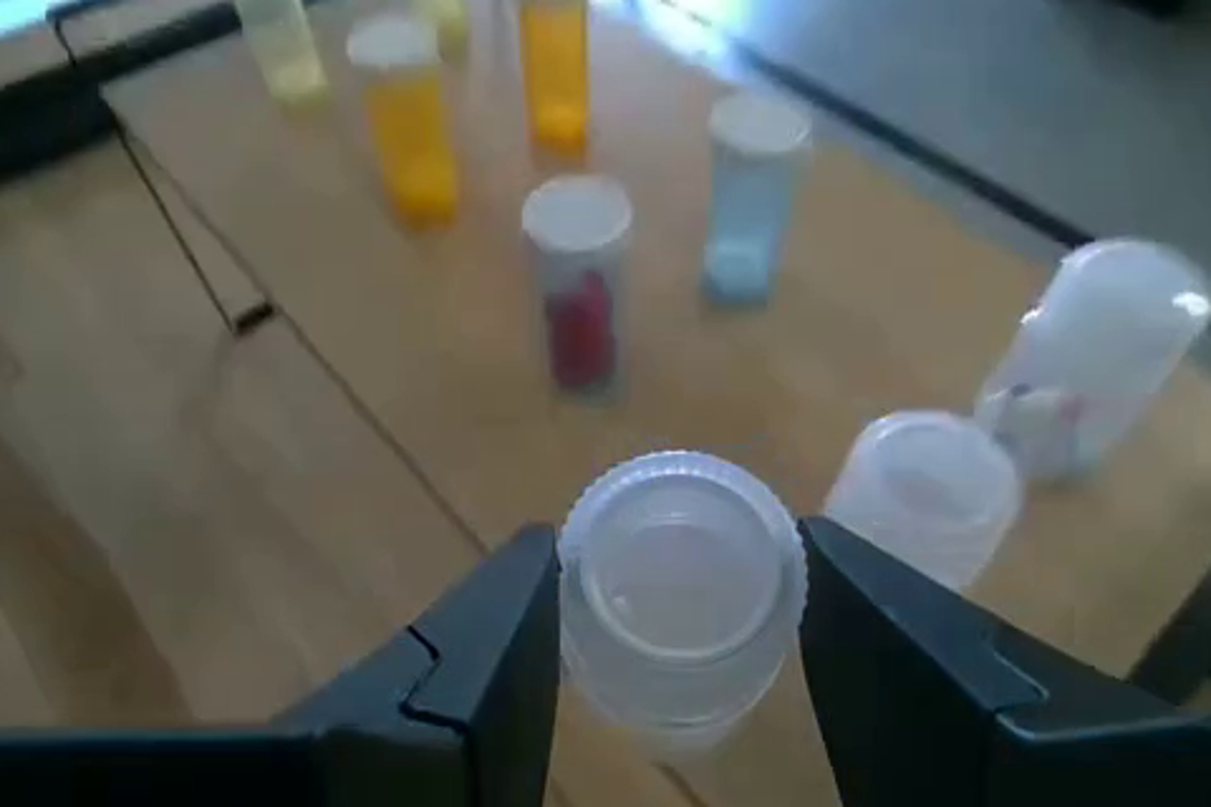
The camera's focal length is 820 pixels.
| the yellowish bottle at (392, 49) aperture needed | 0.024 m |
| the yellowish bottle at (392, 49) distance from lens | 0.237 m |
